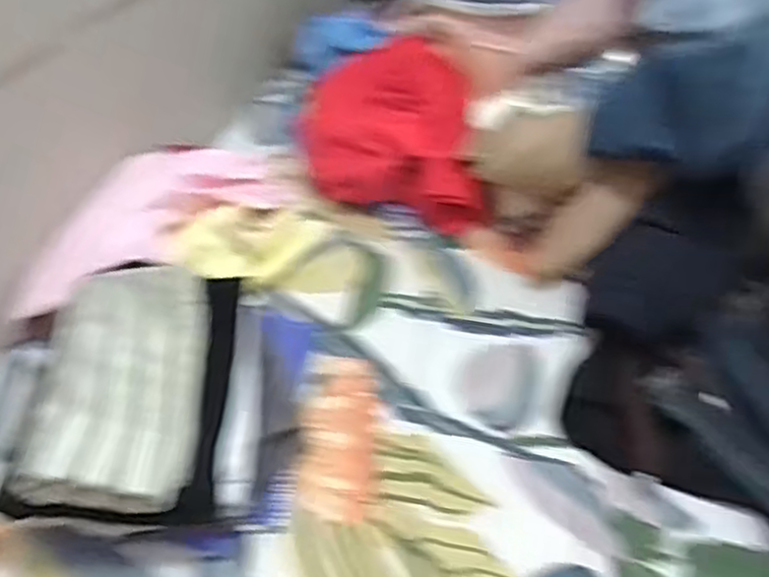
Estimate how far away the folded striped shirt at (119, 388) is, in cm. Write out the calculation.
Opposite edges: (130, 268), (128, 513)
True span ≈ 20.6 cm
Apparent span = √((130 − 128)² + (513 − 268)²) = 245 px
Focal length ≈ 770 px
Distance = focal length × true span ÷ apparent span = 770 × 20.6 ÷ 245 = 64.7 cm
